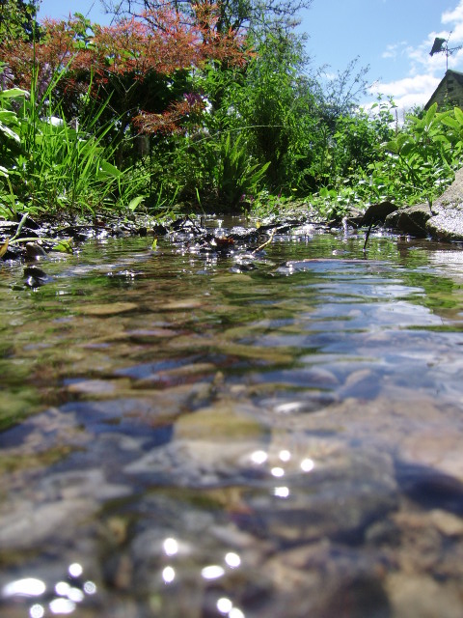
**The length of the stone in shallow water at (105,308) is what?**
0.3 feet

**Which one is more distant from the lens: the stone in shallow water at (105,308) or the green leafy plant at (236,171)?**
the green leafy plant

